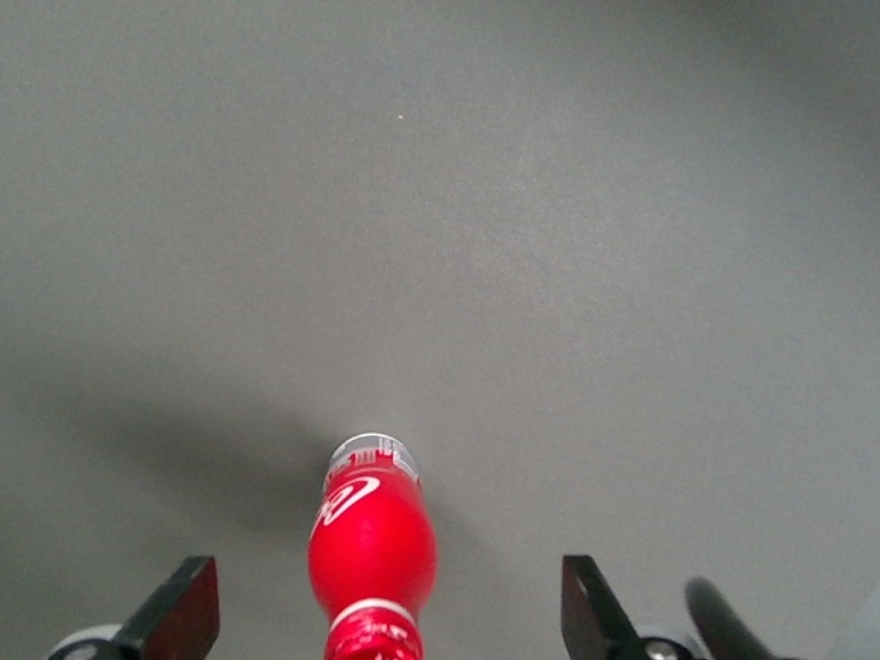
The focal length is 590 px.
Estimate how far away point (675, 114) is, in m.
0.331
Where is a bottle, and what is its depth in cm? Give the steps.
Position in the image: (370, 548)
Edge pixels: (311, 581), (434, 581)
Apparent span = 434 − 311 = 123 px
True span ≈ 4.3 cm
Depth = focal length × true span ÷ apparent span = 590 × 4.3 ÷ 123 = 20.6 cm
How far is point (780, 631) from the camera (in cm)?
38.2
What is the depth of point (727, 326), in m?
0.350
